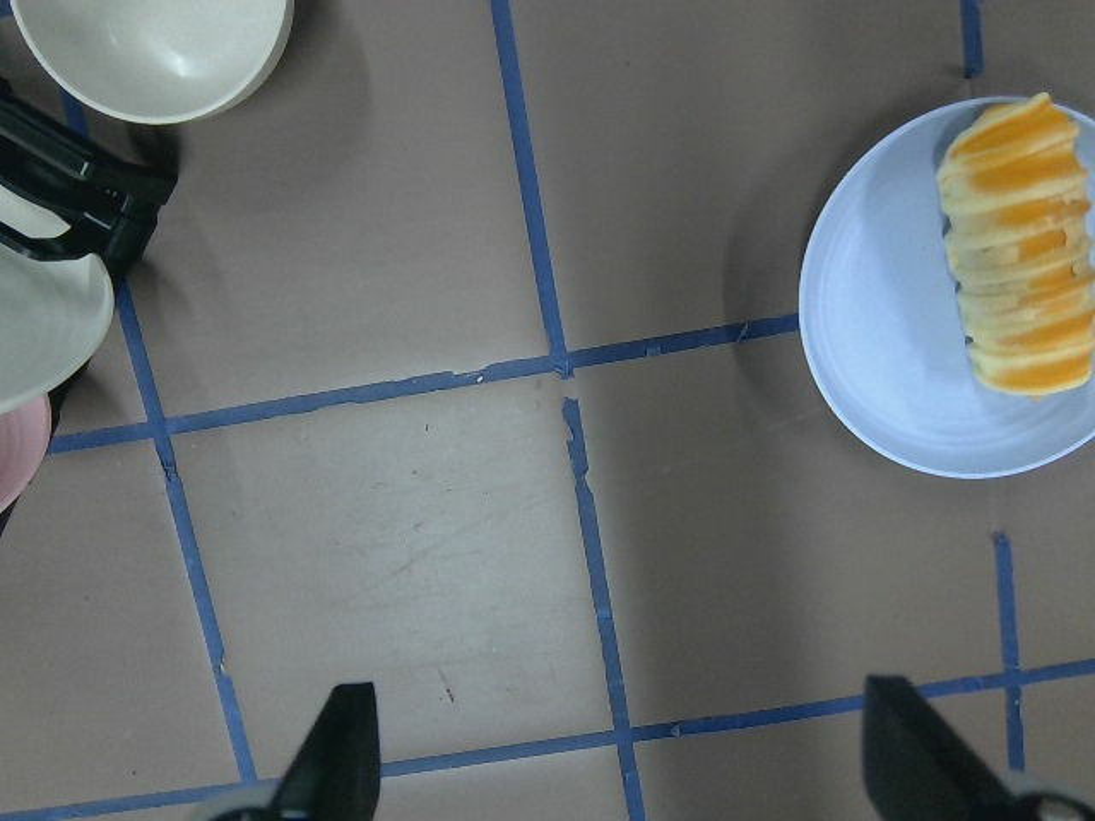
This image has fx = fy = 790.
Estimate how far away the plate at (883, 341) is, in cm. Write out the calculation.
Actual span: about 19.2 cm
Edges: (888, 135), (979, 478)
Apparent span = sqrt((979 - 888)^2 + (478 - 135)^2) = 355 px
Distance = focal length * actual span / apparent span = 790 * 19.2 / 355 = 42.7 cm
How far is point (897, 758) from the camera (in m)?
0.130
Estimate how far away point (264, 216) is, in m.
0.443
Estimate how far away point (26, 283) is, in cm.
41.8
